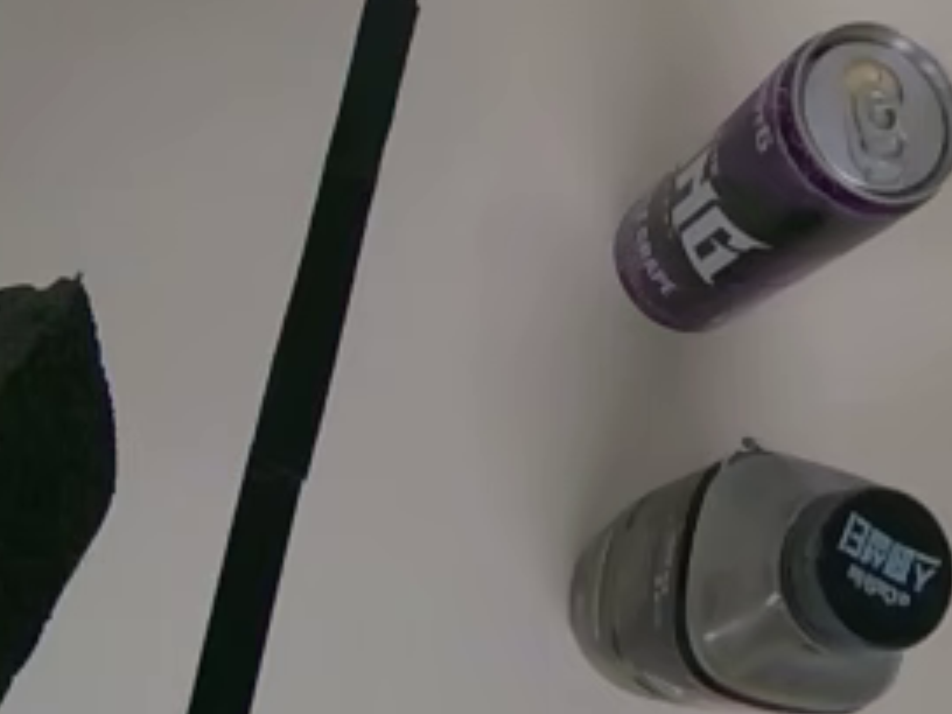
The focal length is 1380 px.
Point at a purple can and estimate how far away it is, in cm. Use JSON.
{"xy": [841, 141], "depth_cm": 38.0}
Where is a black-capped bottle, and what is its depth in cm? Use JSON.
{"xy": [771, 579], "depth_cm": 34.1}
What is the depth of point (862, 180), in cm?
37.8
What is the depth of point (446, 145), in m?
0.498
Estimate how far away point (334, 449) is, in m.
0.453
